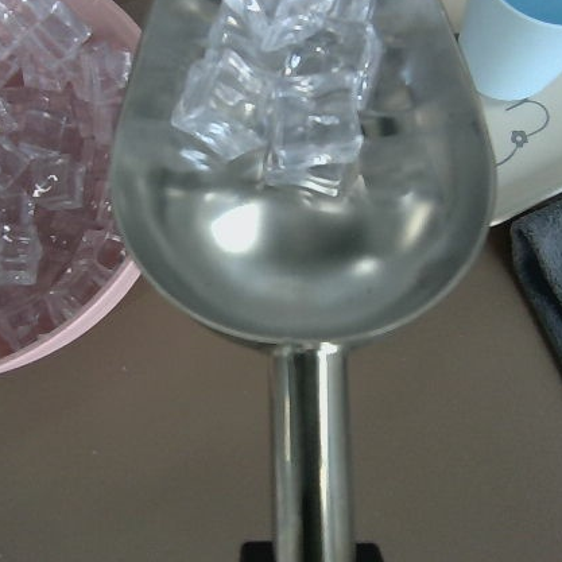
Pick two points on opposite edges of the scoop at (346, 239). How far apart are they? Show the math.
Actual span ~ 9.3 cm
Edges: (126, 239), (481, 239)
Span in the image = 481 - 126 = 355 px
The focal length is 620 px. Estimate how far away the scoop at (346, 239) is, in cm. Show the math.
Distance from the camera = focal length * actual span / span in the image = 620 * 9.3 / 355 = 16.2 cm
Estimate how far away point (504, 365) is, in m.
0.319
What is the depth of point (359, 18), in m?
0.183
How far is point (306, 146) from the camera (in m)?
0.171
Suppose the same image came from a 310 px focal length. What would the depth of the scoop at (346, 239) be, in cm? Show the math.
Distance from the camera = focal length * actual span / span in the image = 310 * 9.3 / 355 = 8.1 cm
